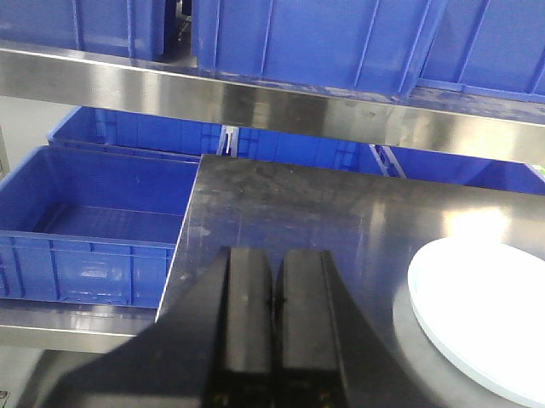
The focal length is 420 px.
<question>the depth at point (439, 235)? [millimetres] Return JSON.</question>
<answer>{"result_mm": 492}</answer>
<question>I need to know if point (149, 281) is closer than 1200 millimeters to the camera. Return JSON.</question>
<answer>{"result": true}</answer>
<question>300 millimeters — is point (275, 83) closer than that to the camera? Return JSON.</question>
<answer>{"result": false}</answer>
<question>Please identify which of point (77, 128) and point (235, 396) is nearest the camera. Return JSON.</question>
<answer>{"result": "point (235, 396)"}</answer>
<question>closer one? point (119, 31) / point (321, 365)
Return JSON.</question>
<answer>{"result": "point (321, 365)"}</answer>
